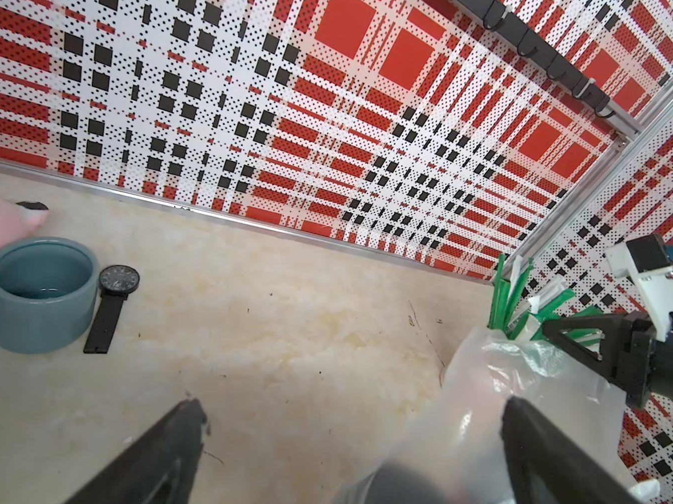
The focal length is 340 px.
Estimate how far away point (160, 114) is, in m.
0.502
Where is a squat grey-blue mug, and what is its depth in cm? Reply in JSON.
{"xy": [41, 275], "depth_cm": 32.4}
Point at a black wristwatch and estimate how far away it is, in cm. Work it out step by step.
Position in the image: (117, 277)
Edges: (103, 353), (122, 265)
Apparent size = sqrt((122 - 103)^2 + (353 - 265)^2) = 90 px
Physical size ≈ 10.5 cm
Distance = focal length * physical size / apparent size = 340 * 10.5 / 90 = 39.7 cm
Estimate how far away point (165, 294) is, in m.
0.420
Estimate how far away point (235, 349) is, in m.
0.409
